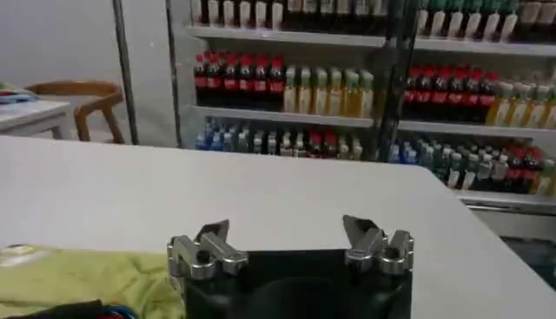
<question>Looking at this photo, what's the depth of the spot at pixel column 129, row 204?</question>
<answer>0.469 m</answer>
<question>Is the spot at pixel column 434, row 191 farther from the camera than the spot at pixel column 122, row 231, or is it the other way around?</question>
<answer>the spot at pixel column 434, row 191</answer>
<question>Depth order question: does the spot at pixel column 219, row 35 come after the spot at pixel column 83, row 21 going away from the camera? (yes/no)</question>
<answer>no</answer>
